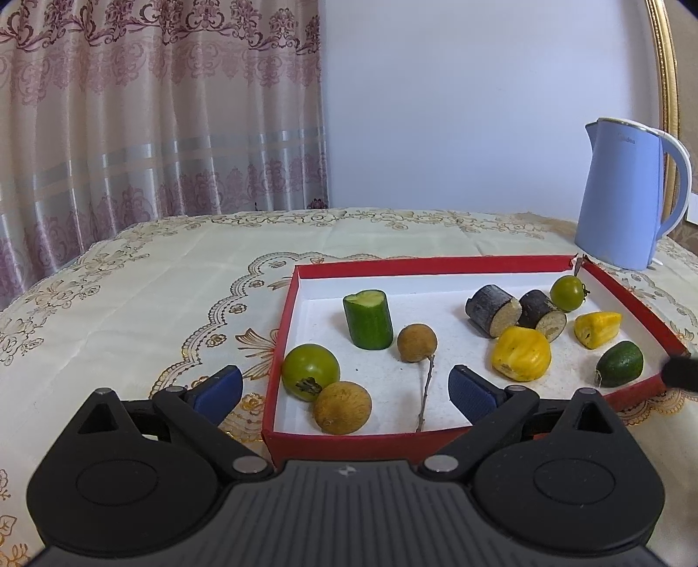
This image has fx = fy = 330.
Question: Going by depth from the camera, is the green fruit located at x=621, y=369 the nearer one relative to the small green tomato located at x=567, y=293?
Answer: Yes.

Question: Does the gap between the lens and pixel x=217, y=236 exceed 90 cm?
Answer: No.

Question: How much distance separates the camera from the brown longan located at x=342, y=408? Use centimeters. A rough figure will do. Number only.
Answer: 16

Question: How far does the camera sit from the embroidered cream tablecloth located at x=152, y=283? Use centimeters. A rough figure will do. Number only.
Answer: 35

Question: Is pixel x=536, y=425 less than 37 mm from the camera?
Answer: No.

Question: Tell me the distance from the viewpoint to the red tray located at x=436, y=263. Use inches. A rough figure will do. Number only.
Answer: 12

